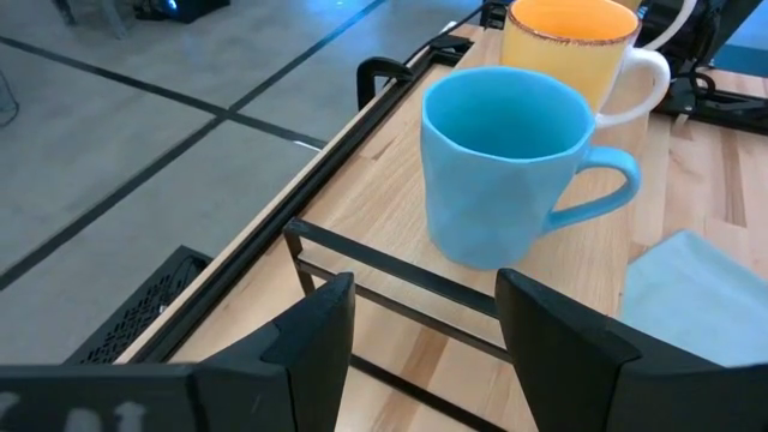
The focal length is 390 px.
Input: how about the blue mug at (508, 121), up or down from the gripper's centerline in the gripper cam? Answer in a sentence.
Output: Per the wrist feed, pointing the jaws at the blue mug needs a move up.
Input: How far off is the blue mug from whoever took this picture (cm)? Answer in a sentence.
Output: The blue mug lies at roughly 23.4 cm from the camera.
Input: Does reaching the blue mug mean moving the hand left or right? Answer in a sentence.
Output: The side of the gripper that the blue mug is on is the right.
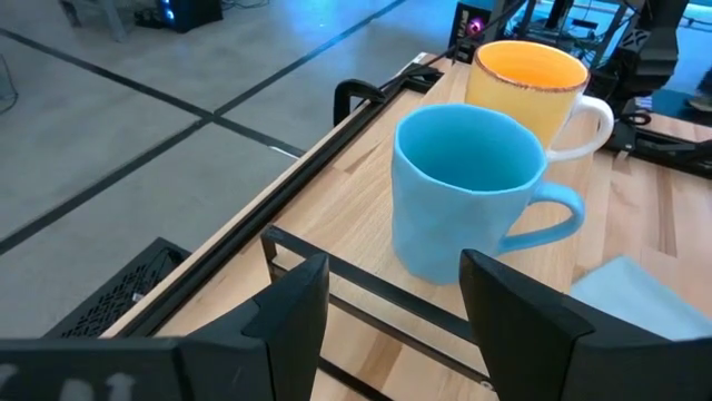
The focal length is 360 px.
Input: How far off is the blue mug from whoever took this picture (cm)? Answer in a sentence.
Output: The blue mug lies at roughly 25.0 cm from the camera.
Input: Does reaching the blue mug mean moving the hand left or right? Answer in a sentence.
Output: The side of the gripper that the blue mug is on is the right.
